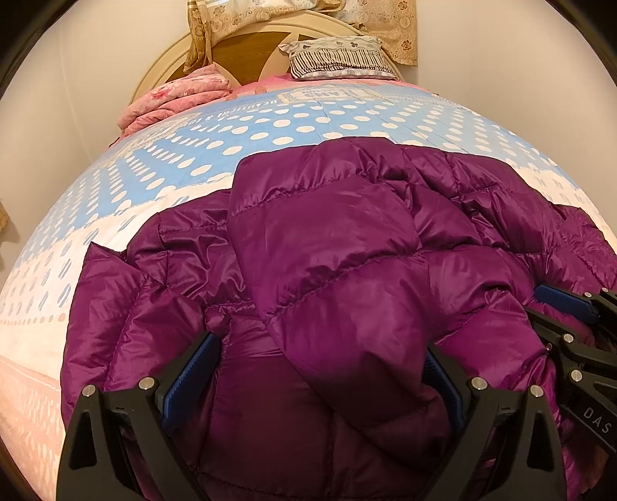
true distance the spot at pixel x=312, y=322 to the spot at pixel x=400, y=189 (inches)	3.7
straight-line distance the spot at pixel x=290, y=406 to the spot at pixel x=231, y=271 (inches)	3.1
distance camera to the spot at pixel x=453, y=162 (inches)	5.9
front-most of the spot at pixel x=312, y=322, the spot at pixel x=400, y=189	spot at pixel x=312, y=322
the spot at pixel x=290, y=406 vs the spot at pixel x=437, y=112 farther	spot at pixel x=437, y=112
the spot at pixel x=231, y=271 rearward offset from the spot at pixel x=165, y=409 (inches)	2.9
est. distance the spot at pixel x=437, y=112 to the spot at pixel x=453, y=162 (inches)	17.4
